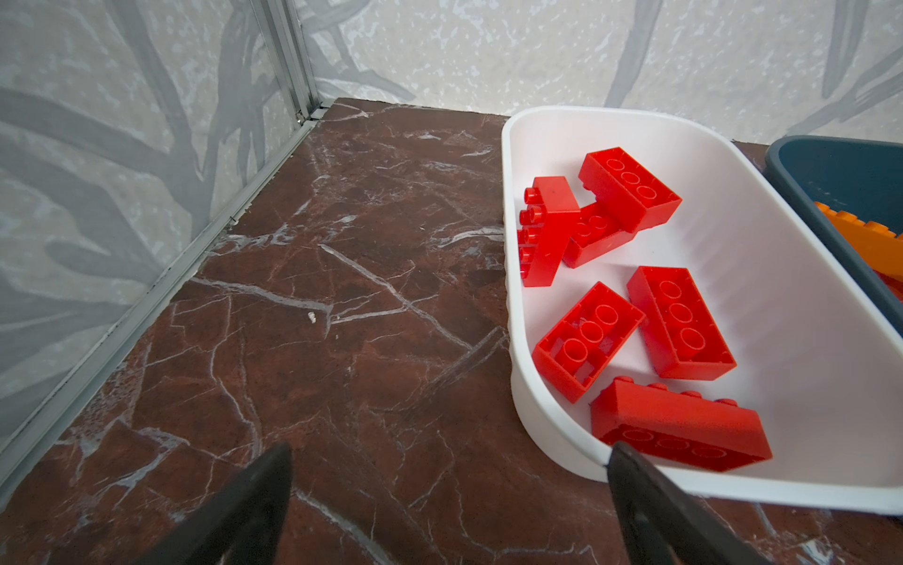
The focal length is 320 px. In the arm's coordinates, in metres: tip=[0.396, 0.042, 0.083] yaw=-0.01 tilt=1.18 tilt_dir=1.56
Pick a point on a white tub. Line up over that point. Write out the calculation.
White tub: pixel (816, 348)
Spot straight below the gripper: (445, 506)
Error right in the picture ≈ 0.184 m
Error up in the picture ≈ 0.056 m
Picture right, in the arm's axes = (cos(yaw), sin(yaw)) = (cos(-0.01), sin(-0.01)) = (1.000, -0.010)
Picture up, in the arm's axes = (-sin(yaw), cos(yaw)) = (0.010, 1.000)
Move = error right · picture right + error up · picture up = 0.184 · (1.000, -0.010) + 0.056 · (0.010, 1.000) = (0.185, 0.054) m
Target = tip + move = (0.396, 0.042) + (0.185, 0.054) = (0.581, 0.096) m
Distance to move = √(0.185² + 0.054²) = 0.193 m
Lined up already (within 0.02 m)? 0.193 ≥ 0.02, so no
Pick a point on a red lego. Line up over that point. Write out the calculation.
Red lego: pixel (572, 356)
Spot straight below the gripper: (445, 506)
Error right in the picture ≈ 0.069 m
Error up in the picture ≈ 0.062 m
Picture right, in the arm's axes = (cos(yaw), sin(yaw)) = (cos(-0.01), sin(-0.01)) = (1.000, -0.010)
Picture up, in the arm's axes = (-sin(yaw), cos(yaw)) = (0.010, 1.000)
Move = error right · picture right + error up · picture up = 0.069 · (1.000, -0.010) + 0.062 · (0.010, 1.000) = (0.070, 0.061) m
Target = tip + move = (0.396, 0.042) + (0.070, 0.061) = (0.466, 0.103) m
Distance to move = √(0.070² + 0.061²) = 0.093 m
Lined up already (within 0.02 m)? 0.093 ≥ 0.02, so no
